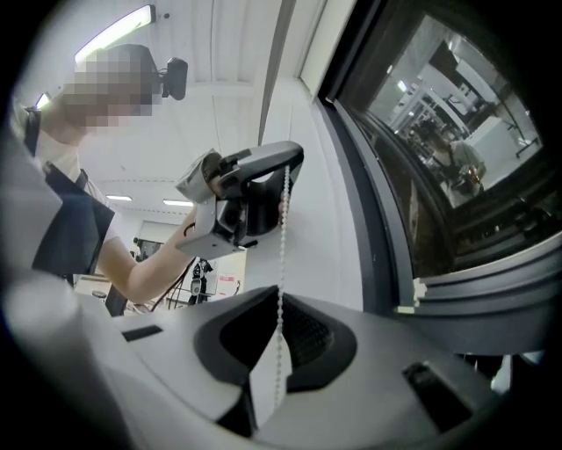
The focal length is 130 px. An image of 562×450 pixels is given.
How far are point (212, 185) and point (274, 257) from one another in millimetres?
137

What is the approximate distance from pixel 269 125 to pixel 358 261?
42.7cm

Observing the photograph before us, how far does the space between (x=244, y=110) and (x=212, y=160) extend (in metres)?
1.622

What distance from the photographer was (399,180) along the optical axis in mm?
224

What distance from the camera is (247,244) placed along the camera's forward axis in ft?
0.563

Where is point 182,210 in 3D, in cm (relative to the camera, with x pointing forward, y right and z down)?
(346.2, -301.5, -41.1)

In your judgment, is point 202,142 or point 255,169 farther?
point 202,142

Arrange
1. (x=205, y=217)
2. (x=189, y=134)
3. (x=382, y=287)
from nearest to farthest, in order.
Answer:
1. (x=205, y=217)
2. (x=382, y=287)
3. (x=189, y=134)

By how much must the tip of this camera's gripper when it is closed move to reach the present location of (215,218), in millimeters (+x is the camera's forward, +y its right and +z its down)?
(22, -61, -59)

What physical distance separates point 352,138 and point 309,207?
1.038 feet

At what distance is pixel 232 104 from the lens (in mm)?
1114

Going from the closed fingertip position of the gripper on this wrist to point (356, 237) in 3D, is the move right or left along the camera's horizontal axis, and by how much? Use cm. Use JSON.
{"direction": "right", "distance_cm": 16.6}

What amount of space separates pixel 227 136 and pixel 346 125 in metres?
1.688

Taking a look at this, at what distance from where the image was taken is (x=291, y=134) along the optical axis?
0.346 m

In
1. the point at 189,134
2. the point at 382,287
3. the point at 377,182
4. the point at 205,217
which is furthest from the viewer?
the point at 189,134

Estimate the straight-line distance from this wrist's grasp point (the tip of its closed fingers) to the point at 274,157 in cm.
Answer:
13.2

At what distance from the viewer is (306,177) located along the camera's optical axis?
292 millimetres

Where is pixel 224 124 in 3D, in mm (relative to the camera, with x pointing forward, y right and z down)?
(1340, -710, -1233)

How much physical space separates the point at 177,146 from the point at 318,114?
2167mm

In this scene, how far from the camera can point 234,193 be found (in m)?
0.167

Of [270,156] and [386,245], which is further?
[386,245]

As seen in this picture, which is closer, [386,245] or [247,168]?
[247,168]

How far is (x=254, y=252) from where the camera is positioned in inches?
7.97

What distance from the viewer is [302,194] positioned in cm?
27.1

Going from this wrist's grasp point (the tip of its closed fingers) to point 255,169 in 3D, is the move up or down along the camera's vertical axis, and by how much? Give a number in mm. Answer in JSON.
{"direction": "up", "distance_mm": 117}

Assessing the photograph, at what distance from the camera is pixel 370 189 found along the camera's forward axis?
11.31 inches

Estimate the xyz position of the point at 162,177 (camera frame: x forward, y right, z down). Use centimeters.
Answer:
(210.6, -247.5, -97.1)
